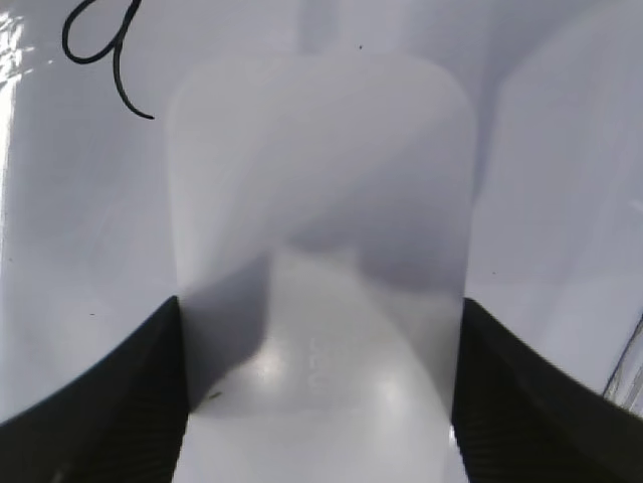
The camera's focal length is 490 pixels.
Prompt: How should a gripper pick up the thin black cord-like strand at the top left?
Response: Pinch it gently, without yanking.

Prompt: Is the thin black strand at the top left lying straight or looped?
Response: It is looped.

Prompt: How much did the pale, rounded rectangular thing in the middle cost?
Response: The photo can't tell us its price.

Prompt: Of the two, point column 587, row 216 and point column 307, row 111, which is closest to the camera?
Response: Point column 307, row 111.

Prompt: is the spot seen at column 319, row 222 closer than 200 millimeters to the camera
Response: Yes.

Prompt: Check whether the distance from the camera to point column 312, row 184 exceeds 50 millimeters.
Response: Yes.

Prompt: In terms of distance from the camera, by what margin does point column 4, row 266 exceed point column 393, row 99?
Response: 122 millimeters.

